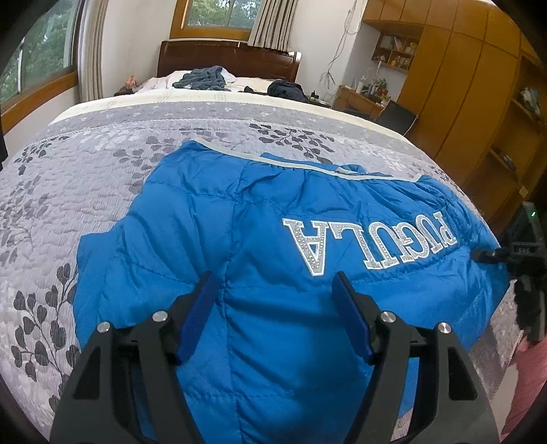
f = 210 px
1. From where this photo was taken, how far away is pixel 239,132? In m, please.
Estimated at 0.360 m.
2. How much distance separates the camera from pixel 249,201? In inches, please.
Roughly 6.3 in.
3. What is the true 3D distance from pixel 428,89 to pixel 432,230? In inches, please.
About 78.2 in apart.
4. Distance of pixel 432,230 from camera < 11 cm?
No
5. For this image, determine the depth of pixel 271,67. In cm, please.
It's roughly 211.8 cm from the lens.
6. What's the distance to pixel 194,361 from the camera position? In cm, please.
Somewhere near 8.8 cm.
